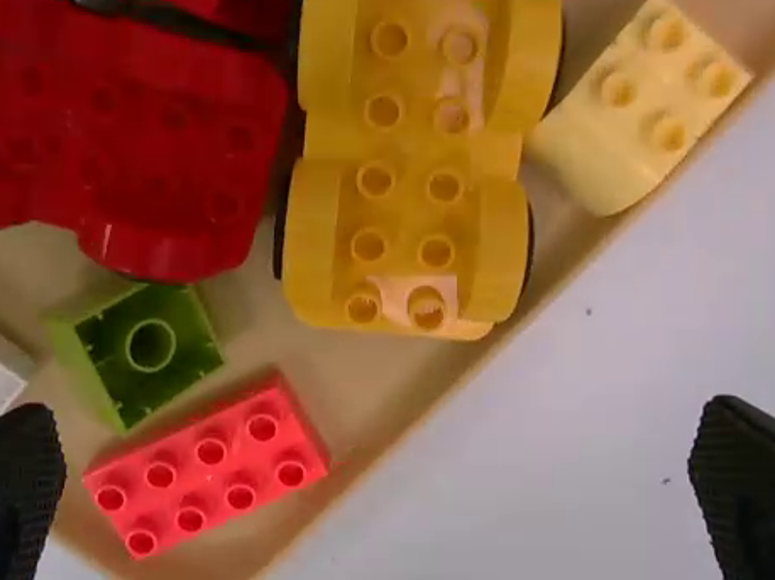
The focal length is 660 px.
Consider the pale yellow brick located at (648, 109). Is the red brick located at (207, 467) to its right or its left in the image?
A) right B) left
B)
Is the pale yellow brick located at (648, 109) narrow enough for fingers limited to a 2.6 inches opening?
A) No B) Yes
B)
Seen from the wrist camera, is moving the pale yellow brick located at (648, 109) toward the green brick located at (137, 352) a move to the right or to the left?
A) right B) left
B)
In image coordinates, must the green brick located at (137, 352) move up or down to reach the red brick located at (207, 467)?
A) down B) up
A)
In image coordinates, must the red brick located at (207, 467) move up or down to reach the pale yellow brick located at (648, 109)?
A) up B) down
A)
